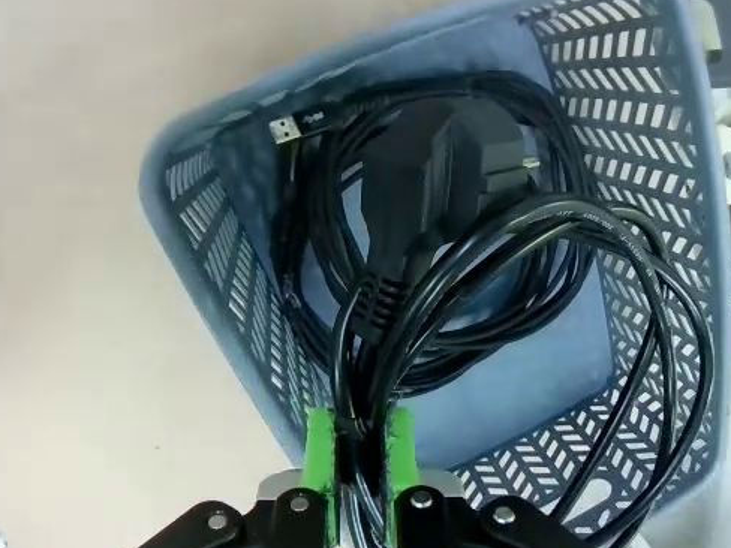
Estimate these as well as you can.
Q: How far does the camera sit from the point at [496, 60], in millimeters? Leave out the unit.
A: 290
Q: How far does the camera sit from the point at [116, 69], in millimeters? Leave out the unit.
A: 254
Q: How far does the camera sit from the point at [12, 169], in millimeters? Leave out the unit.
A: 257
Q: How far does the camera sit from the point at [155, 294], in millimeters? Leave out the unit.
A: 298
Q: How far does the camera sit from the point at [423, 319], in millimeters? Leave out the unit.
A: 131
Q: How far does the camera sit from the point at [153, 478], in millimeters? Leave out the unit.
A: 337
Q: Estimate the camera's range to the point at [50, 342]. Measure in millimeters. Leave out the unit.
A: 292
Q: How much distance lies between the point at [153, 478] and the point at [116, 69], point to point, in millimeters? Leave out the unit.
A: 264
